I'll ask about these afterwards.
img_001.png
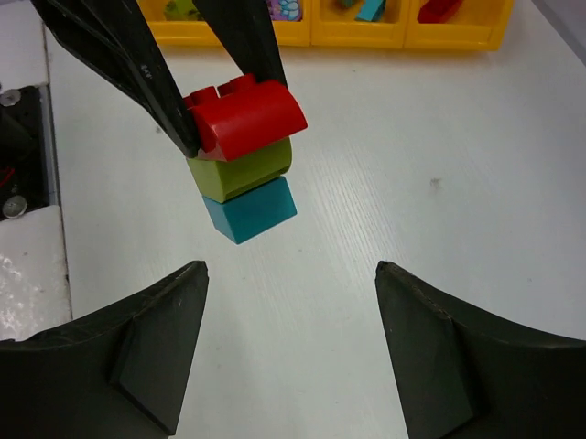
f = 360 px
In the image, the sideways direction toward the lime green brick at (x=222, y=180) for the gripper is left.
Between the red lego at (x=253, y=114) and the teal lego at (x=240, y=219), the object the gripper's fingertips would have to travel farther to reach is the red lego.
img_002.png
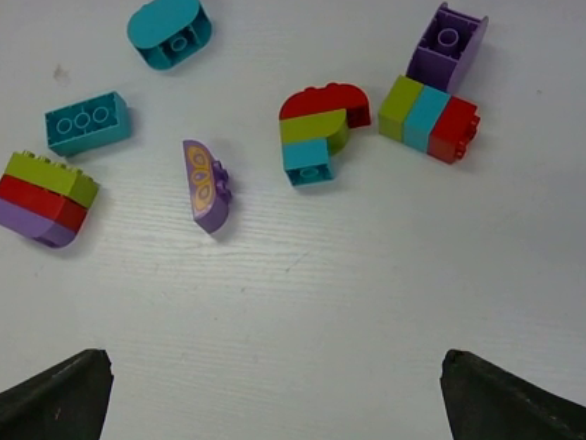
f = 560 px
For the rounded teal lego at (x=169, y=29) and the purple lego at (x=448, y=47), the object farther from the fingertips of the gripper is the rounded teal lego.
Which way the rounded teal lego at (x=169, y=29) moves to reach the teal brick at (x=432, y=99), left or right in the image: right.
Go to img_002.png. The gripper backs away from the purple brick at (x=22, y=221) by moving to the right.
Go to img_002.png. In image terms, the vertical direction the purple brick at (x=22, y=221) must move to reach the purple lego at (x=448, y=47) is up.
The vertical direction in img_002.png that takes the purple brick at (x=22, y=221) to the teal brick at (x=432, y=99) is up.
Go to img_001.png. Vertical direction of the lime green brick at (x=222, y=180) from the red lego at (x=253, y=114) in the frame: down
